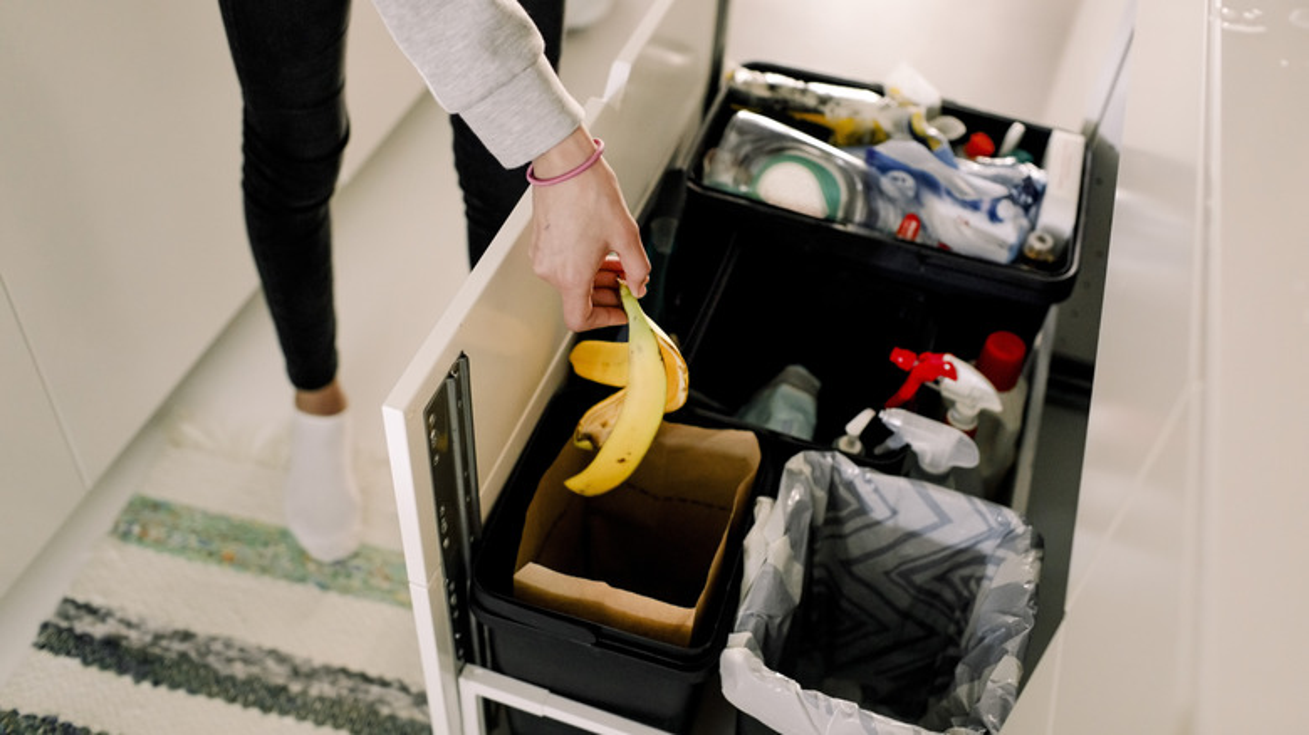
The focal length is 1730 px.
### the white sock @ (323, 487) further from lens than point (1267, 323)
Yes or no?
Yes.

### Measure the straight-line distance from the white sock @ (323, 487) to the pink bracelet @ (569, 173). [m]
0.75

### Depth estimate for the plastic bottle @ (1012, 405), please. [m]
1.76

